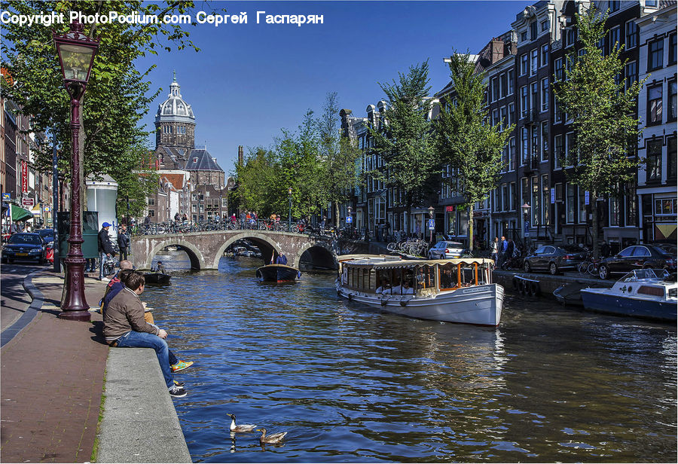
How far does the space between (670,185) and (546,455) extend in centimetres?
2864

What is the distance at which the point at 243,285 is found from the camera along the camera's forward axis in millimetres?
40656

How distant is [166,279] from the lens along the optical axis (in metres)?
38.3

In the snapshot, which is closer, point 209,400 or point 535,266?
point 209,400

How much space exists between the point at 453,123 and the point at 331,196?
2733 centimetres

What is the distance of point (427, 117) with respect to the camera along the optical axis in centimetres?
6288

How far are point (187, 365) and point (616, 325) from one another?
17.3 meters

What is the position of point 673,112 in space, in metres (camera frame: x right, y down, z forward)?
(17.33, -6.19, 34.50)

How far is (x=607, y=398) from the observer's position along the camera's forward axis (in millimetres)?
13273

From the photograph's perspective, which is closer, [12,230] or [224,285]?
[224,285]

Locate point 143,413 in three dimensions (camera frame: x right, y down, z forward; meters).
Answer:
(-2.06, 1.91, 7.02)

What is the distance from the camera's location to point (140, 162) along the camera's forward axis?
71125mm

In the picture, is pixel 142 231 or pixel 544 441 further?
pixel 142 231

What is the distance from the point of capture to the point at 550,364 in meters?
16.7

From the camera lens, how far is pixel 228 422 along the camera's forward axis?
35.8 feet

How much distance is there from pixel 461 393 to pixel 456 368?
288 cm

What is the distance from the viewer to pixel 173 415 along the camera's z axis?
6.98m

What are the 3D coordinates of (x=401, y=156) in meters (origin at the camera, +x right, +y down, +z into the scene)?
(4.99, -6.00, 52.72)

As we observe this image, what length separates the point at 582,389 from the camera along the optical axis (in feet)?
46.0

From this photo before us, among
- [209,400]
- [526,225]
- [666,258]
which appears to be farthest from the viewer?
[526,225]

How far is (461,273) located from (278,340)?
953 centimetres

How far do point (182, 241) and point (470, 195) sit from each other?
79.3ft

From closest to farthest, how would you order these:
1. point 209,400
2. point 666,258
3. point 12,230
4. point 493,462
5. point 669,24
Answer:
point 493,462
point 209,400
point 666,258
point 669,24
point 12,230
